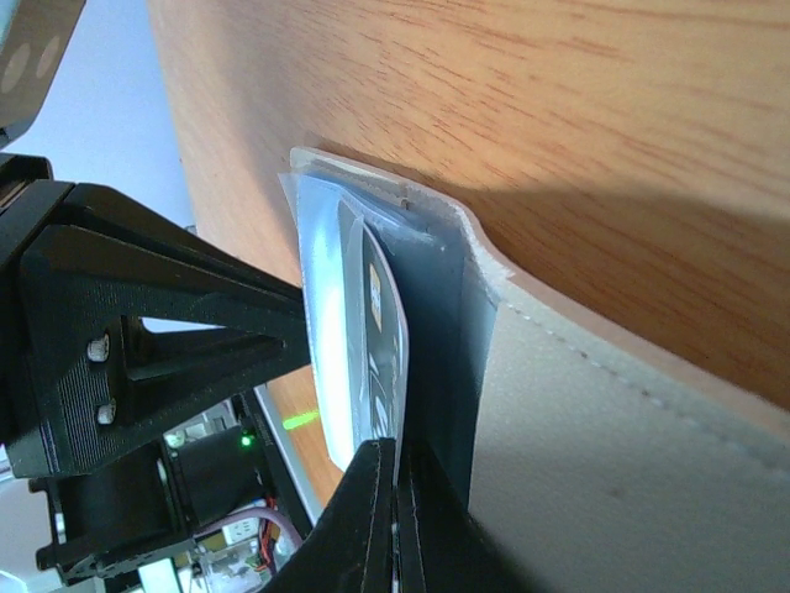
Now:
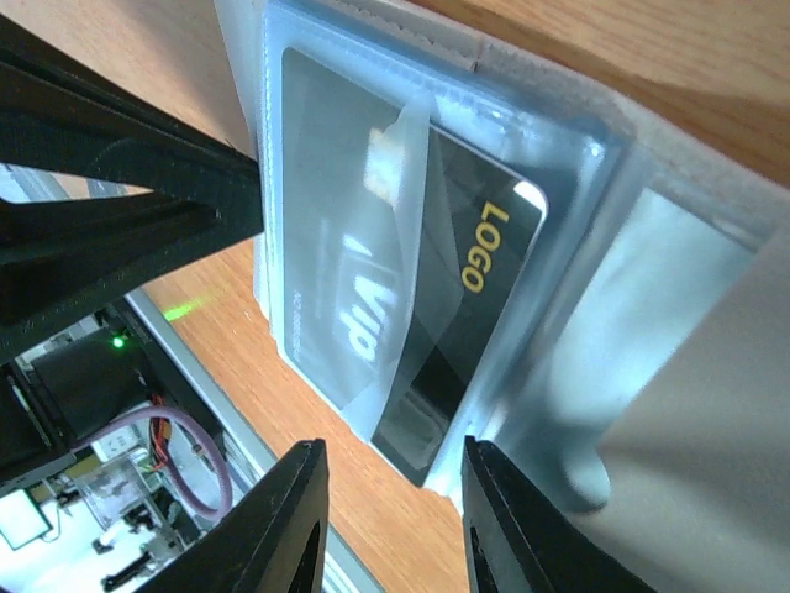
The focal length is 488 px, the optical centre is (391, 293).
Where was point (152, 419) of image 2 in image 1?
[261, 519]
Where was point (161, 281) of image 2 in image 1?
[281, 394]
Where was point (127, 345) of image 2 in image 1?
[252, 444]
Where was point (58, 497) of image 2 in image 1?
[193, 566]
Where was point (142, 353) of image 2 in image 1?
[263, 455]
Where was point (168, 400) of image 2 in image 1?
[278, 503]
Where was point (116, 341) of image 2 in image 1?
[244, 440]
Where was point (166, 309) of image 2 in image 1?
[284, 418]
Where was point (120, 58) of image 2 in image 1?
[263, 222]
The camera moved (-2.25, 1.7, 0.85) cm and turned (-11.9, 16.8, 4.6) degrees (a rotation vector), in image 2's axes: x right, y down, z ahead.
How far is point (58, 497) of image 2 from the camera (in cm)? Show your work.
Same point in image 1: (193, 566)
Lens distortion: small
Without the rotation = (193, 566) rotated by (11.9, -16.8, -4.6) degrees = (52, 499)
Parallax in x = 52 - 58 = -6 px, too small to triangulate
Depth by eye ≈ 273.7 cm
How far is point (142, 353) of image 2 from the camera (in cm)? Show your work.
Same point in image 1: (263, 455)
Lens distortion: small
Without the rotation = (263, 455) rotated by (11.9, -16.8, -4.6) degrees = (115, 377)
Parallax in x = 115 - 142 = -27 px
Pixels from centre = 115 - 391 = -276 px
Depth = (focal length × move right - pixels from centre × move ahead) / parallax = (488 × (-2.25) - (-276) × 0.85) / (-27) = (-1098 - (-234.6)) / (-27) = -863.4 / (-27) = 32.0 cm
